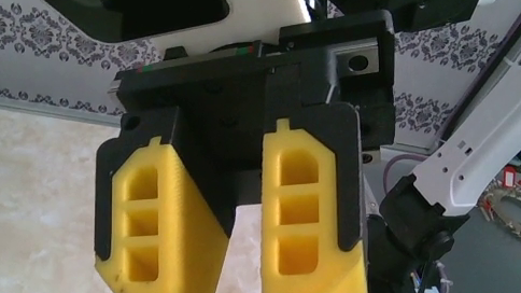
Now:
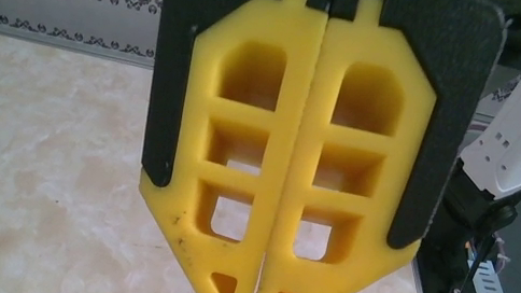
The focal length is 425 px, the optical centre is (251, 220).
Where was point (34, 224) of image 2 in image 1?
out of view
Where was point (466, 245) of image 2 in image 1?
[411, 273]
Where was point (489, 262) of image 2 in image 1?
[434, 288]
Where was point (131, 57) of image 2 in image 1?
[43, 107]
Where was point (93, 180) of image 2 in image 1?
[5, 248]
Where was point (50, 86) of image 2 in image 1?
out of view
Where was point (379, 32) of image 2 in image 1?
moved
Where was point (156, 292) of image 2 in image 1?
out of view
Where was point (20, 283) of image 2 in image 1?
out of view
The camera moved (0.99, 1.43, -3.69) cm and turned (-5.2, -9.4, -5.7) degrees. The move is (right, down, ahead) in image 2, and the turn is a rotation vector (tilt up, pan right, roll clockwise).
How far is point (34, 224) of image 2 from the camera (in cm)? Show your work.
Match in image 1: out of view, so can't triangulate
Depth ≈ 45.8 cm
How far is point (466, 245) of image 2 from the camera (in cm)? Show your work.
Match in image 1: (411, 273)
Lens distortion: small
Corrected for the turn = (411, 273) rotated by (5.2, 9.4, 5.7) degrees = (490, 257)
Shift in x = 490 - 466 = 24 px
Pixels from centre = 490 - 251 = 239 px
Depth = (focal length × move right - pixels from centre × move ahead) / shift = (425 × 0.99 - 239 × (-3.69)) / 24 = (420.75 - (-881.91)) / 24 = 1302.66 / 24 = 54.3 cm
